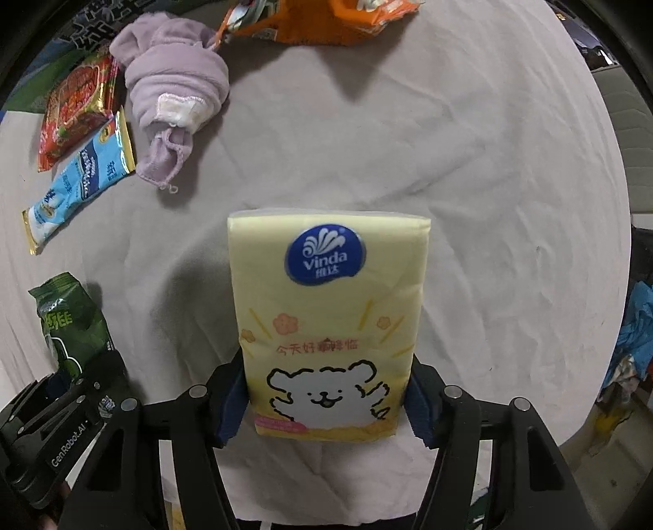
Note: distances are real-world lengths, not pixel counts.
So how far is the spot at pixel (x=463, y=133) from the spot at pixel (x=197, y=318)? 172 mm
Now find how far the spot at pixel (x=483, y=329) is from the spot at pixel (x=232, y=335). 135 mm
camera to the spot at pixel (x=413, y=188) distance pls 109 mm
Quick one: depth of the spot at pixel (x=463, y=133)? 104 mm
How much distance lies between the spot at pixel (x=496, y=413) and the spot at pixel (x=261, y=413), point to point? 93 mm
From the camera's point of view, is the spot at pixel (x=232, y=335) more than 200 mm away? nope
